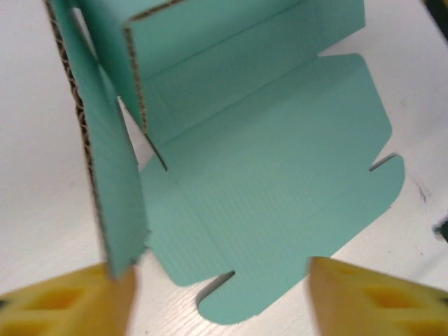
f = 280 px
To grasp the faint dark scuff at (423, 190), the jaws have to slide right.
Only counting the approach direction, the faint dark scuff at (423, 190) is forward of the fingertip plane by 14 centimeters.
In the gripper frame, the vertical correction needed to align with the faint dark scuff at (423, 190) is 5 centimeters down.
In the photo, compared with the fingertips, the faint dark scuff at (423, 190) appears higher.
